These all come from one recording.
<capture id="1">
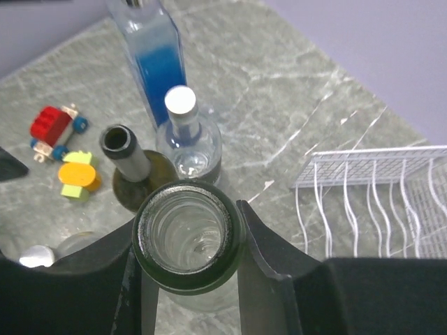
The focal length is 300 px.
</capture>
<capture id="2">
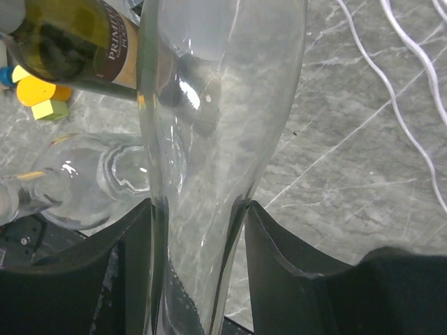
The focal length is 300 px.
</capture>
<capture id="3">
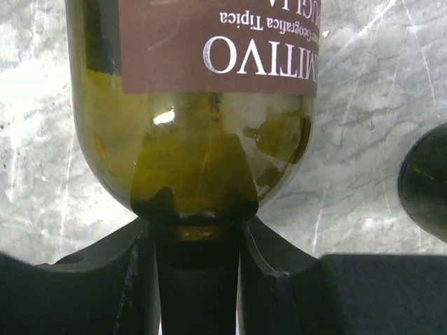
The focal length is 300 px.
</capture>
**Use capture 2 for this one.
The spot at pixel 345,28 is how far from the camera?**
About 34 centimeters.

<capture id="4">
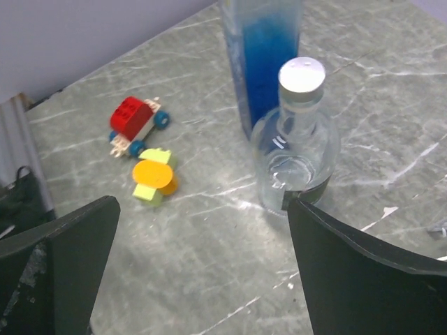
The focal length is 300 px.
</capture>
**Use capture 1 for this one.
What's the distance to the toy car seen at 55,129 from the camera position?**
I'd say 50 centimeters.

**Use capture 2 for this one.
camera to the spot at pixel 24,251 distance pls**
45 centimeters.

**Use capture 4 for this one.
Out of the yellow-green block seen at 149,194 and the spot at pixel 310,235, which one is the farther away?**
The yellow-green block seen at 149,194, I'd say.

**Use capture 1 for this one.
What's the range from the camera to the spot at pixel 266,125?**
The camera is 58 centimeters from the spot at pixel 266,125.

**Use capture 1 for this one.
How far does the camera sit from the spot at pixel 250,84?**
Estimated at 61 centimeters.

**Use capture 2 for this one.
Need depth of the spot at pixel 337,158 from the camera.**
I'd estimate 36 centimeters.

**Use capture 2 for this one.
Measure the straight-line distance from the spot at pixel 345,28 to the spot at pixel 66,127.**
They're about 38 centimeters apart.

